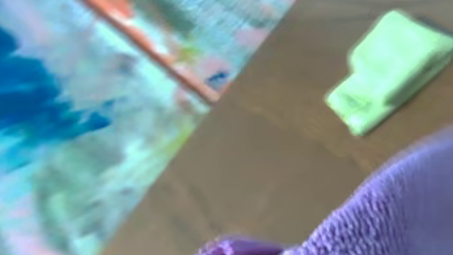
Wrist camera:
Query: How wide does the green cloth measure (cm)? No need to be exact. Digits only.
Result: 17
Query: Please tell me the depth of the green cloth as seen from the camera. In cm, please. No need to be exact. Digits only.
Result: 56
